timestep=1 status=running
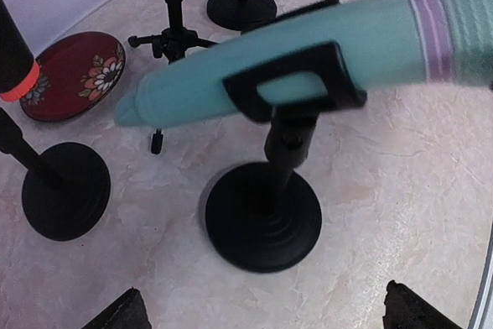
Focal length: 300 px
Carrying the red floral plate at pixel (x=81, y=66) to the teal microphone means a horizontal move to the right in the frame.
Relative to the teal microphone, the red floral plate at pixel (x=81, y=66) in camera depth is farther.
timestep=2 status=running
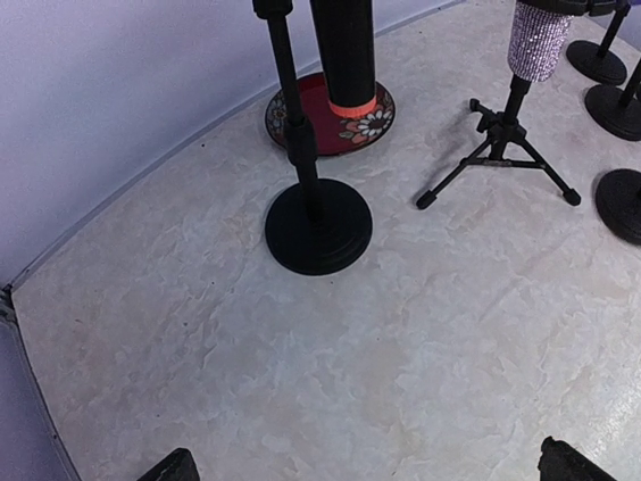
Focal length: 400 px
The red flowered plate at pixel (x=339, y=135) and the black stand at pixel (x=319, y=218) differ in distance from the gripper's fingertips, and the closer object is the black stand.
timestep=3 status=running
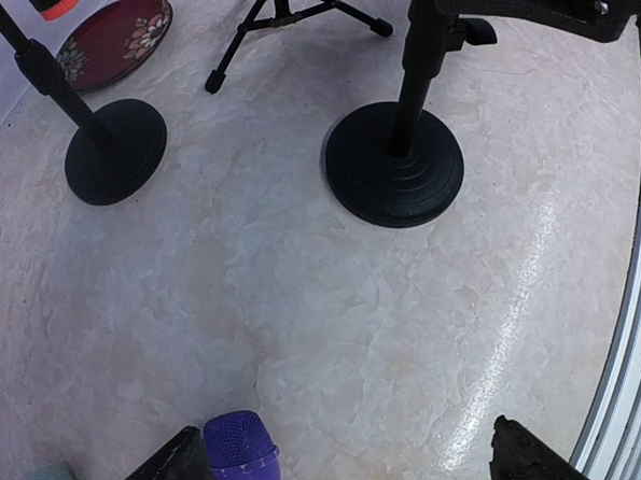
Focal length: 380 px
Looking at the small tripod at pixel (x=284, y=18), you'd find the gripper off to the right in this shot.
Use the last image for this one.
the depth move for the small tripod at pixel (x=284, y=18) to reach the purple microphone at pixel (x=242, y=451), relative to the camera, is closer
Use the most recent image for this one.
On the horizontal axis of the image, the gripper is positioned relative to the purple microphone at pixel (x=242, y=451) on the right.
